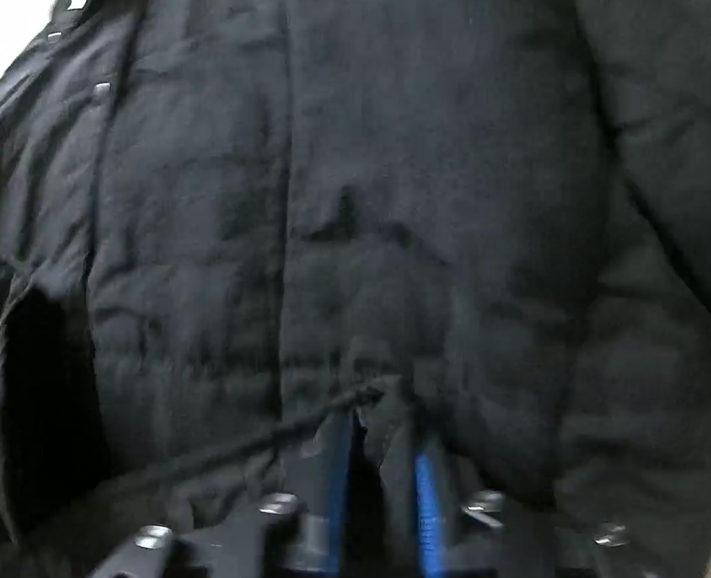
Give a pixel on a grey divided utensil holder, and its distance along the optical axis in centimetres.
not in the image
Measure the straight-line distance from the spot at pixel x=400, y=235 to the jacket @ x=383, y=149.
3.2 cm
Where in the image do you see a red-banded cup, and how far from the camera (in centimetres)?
red-banded cup not found
